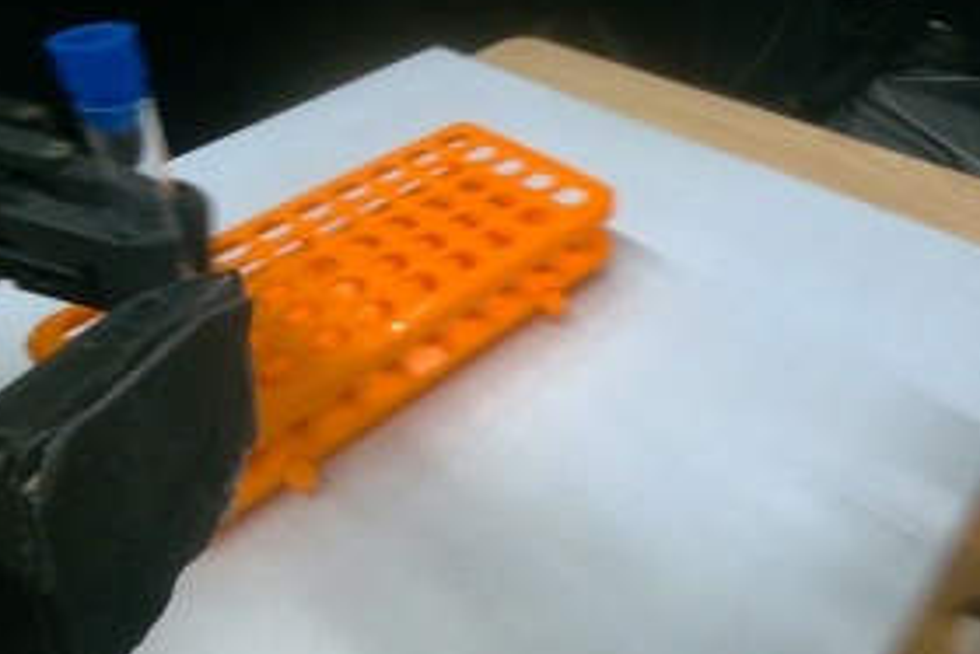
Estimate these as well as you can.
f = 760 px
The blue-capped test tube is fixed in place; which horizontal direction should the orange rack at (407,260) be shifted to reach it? left
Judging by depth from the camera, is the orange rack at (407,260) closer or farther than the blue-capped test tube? farther
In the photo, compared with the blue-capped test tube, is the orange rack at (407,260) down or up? down
